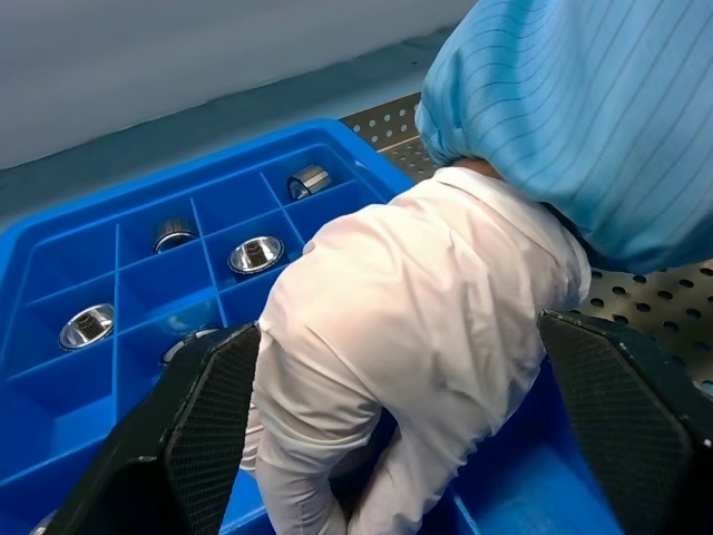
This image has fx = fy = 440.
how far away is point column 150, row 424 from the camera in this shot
65 mm or so.

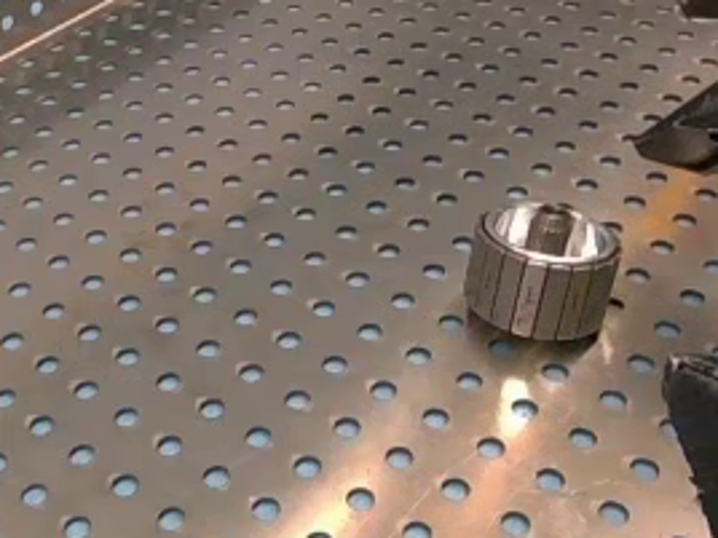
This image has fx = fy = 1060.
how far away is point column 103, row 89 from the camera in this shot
385 mm or so.

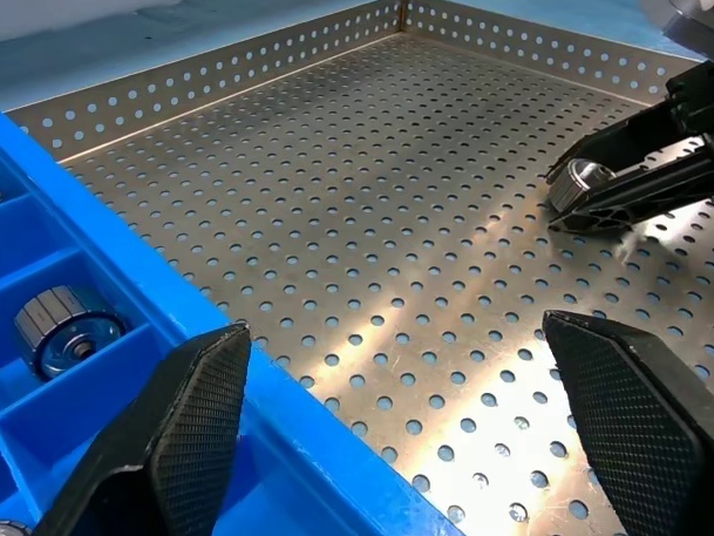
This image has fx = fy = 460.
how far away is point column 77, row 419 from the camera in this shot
157 mm or so.

